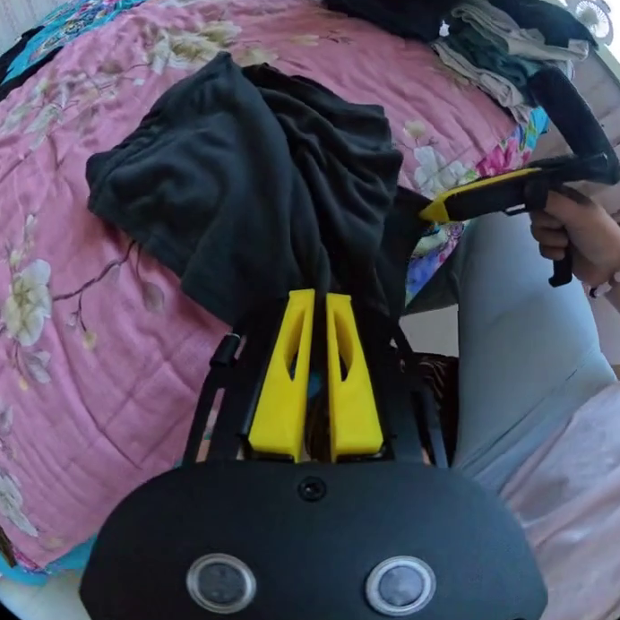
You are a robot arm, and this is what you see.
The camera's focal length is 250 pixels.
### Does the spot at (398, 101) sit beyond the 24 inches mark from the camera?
No.

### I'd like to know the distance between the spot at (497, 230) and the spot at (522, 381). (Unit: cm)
Roughly 20.0 centimetres.

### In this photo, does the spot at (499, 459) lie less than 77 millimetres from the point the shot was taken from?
No.

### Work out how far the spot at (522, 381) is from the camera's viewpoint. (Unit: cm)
Maybe 19.8 centimetres.

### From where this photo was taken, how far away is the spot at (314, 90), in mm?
It's roughly 216 millimetres from the lens.

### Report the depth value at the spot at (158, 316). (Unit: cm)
I'd estimate 18.2 centimetres.

